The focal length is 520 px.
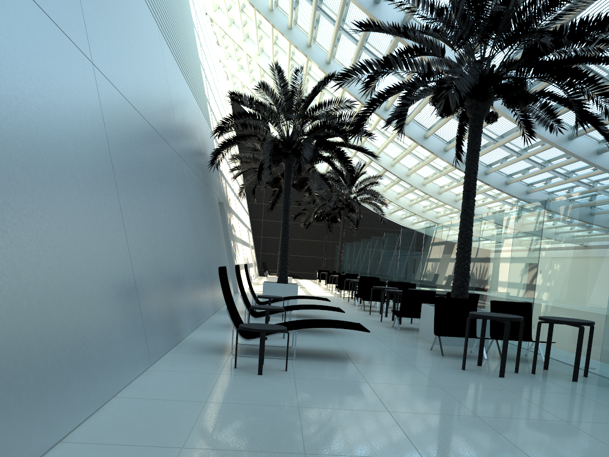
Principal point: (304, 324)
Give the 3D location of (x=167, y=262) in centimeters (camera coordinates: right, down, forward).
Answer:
(-201, -92, 761)

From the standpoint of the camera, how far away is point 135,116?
7.02 m

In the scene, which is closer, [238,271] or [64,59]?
[64,59]

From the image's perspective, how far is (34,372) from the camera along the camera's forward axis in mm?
3233

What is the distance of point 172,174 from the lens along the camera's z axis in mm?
9132

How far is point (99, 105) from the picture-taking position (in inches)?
215

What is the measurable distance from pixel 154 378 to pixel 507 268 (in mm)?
7717

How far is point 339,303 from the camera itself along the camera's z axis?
1755 centimetres

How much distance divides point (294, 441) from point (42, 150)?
2.85m

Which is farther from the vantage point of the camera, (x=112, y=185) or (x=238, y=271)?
(x=238, y=271)

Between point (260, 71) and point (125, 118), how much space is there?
24.2 meters

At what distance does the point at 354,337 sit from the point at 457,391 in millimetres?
3823

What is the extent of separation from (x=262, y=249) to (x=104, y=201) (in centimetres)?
3458

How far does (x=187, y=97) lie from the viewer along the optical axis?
42.4ft

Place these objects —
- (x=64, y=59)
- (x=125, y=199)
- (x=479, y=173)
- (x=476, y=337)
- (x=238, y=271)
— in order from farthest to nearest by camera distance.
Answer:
(x=479, y=173) → (x=238, y=271) → (x=476, y=337) → (x=125, y=199) → (x=64, y=59)

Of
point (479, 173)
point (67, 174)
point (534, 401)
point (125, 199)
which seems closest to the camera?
point (67, 174)

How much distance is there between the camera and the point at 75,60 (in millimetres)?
4922

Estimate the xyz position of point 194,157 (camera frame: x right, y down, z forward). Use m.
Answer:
(-2.66, -4.06, 12.58)

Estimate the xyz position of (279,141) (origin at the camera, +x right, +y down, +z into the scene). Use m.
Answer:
(-0.70, -5.24, 14.79)

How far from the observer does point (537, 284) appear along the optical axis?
911cm

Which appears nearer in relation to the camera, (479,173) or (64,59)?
(64,59)

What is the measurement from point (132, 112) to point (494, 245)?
7665mm

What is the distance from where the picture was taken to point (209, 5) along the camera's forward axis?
82.9 feet
